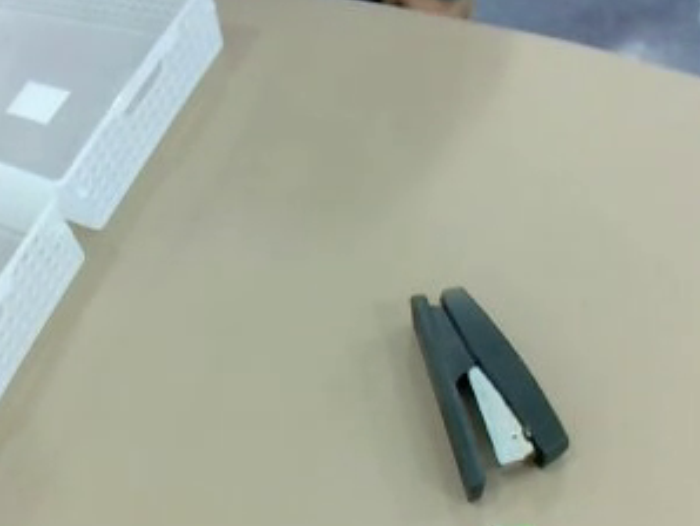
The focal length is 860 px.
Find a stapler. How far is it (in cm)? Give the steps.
Position in the image: (468, 355)
Edges: (439, 399), (528, 371)
Size in pixels = √((528 − 439)² + (399 − 371)²) = 93 px
Physical size ≈ 5.3 cm
Depth = focal length × physical size / size in pixels = 860 × 5.3 / 93 = 49.0 cm
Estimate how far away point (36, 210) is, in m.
0.58
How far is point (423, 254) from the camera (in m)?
0.53
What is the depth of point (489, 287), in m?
0.51
